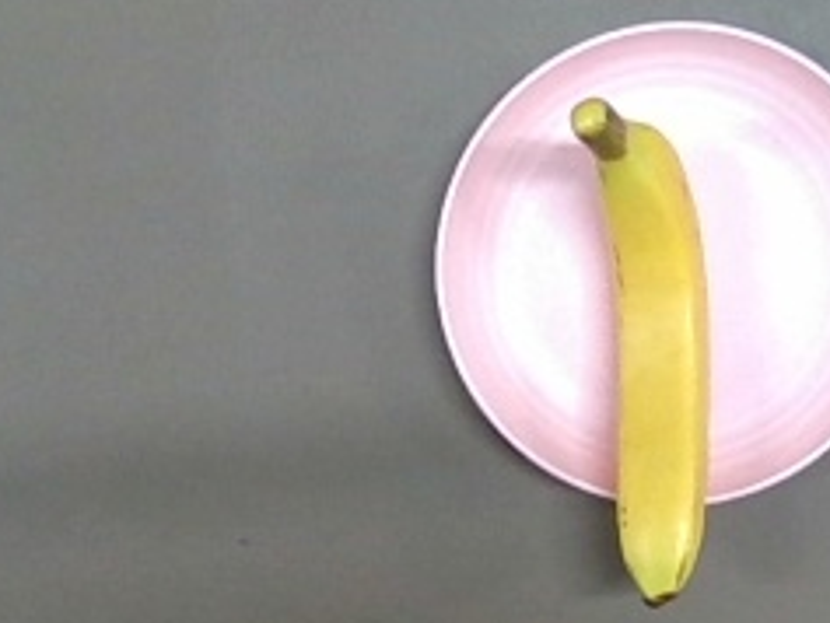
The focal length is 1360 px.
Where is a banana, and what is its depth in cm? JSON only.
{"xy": [646, 190], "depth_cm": 51.2}
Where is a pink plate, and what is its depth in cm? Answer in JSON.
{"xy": [796, 180], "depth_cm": 55.9}
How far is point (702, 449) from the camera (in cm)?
54.1
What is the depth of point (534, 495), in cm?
59.5
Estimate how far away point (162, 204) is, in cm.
57.6
